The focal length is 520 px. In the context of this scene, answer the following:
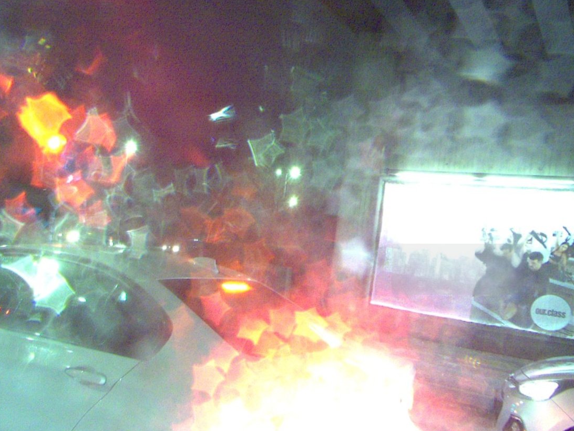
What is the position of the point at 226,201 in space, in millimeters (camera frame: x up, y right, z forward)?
(1695, -8099, 68125)

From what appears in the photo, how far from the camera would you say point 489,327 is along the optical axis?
1016cm

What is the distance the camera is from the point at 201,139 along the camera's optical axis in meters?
28.8

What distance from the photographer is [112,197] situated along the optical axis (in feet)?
215

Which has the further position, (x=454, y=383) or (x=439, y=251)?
(x=439, y=251)

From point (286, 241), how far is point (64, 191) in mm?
6937

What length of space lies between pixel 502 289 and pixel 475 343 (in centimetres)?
112

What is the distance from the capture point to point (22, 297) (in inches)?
142

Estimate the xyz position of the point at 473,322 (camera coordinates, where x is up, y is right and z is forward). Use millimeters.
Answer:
(-1976, 3505, 10233)

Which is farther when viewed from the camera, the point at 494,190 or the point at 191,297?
the point at 494,190

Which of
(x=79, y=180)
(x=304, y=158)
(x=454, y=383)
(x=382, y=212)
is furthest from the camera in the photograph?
(x=304, y=158)

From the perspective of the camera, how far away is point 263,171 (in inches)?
1503

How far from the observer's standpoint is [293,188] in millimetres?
35555

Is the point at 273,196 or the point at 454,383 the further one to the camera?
the point at 273,196

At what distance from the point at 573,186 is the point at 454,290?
2.67m

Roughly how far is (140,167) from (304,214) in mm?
60206

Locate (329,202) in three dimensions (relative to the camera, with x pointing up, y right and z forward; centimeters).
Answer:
(41, 138, 1803)

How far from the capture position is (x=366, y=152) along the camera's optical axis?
11.5 m

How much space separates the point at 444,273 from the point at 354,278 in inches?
71.4

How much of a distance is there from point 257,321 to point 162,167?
26.7m

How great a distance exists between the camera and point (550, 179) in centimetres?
958

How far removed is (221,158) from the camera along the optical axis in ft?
94.7

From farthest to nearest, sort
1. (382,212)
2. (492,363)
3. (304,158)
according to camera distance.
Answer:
(304,158), (382,212), (492,363)
